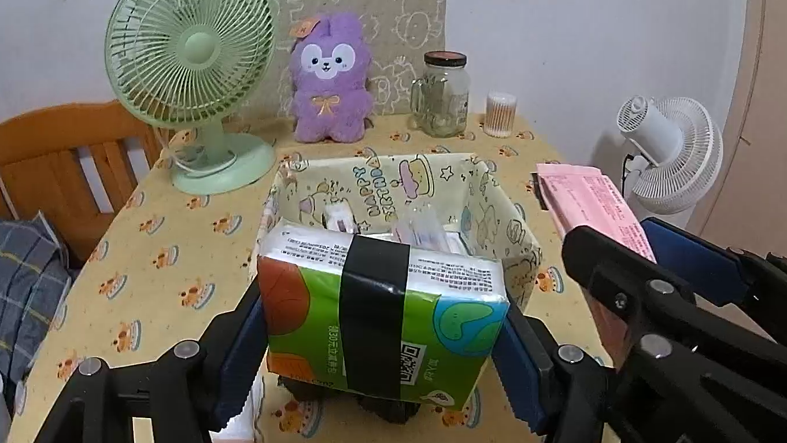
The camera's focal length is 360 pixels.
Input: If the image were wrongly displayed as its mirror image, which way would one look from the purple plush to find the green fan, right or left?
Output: right
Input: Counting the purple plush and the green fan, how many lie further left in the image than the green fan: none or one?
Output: none
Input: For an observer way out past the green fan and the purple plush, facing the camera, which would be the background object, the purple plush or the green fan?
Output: the green fan
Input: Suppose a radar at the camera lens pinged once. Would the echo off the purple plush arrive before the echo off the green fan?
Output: no
